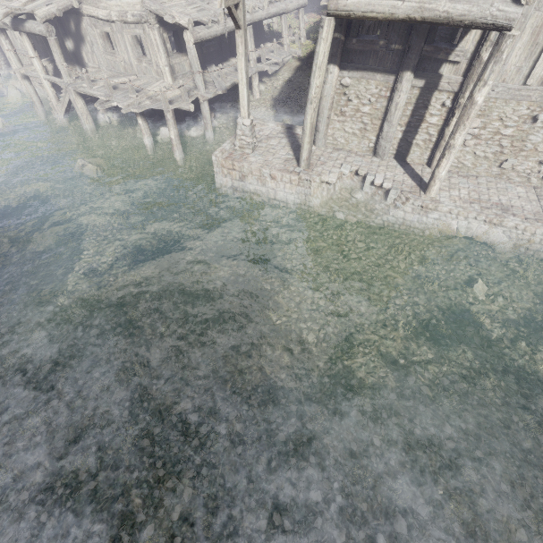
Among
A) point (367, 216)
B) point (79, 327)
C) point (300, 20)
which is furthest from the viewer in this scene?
point (300, 20)

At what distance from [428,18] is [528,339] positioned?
8723 mm

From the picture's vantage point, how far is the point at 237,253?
33.2ft

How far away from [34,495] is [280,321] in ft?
20.2

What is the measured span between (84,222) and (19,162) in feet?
24.4

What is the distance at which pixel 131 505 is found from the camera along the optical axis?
5440mm

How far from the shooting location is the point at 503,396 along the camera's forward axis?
6686 mm

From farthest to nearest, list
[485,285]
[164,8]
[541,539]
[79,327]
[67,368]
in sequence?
[164,8] > [485,285] > [79,327] > [67,368] > [541,539]

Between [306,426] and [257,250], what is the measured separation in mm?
5744

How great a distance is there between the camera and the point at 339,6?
742 centimetres

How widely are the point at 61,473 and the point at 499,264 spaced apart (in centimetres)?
1298

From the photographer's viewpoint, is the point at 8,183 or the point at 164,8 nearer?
the point at 164,8

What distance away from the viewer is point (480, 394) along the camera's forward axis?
6724mm

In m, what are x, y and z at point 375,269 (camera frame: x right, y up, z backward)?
(3.44, 0.06, -9.38)

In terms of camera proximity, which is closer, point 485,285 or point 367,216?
point 485,285

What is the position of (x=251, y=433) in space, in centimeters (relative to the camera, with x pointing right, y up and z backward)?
(-42, -353, -626)

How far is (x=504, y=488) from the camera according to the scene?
18.1 feet

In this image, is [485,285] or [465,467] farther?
[485,285]

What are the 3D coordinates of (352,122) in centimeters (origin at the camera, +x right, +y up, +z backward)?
(323, 597, -1136)

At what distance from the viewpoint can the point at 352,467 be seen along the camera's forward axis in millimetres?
5730

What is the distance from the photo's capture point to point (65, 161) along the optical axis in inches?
588

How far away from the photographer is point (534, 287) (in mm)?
8682

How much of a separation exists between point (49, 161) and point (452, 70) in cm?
1828
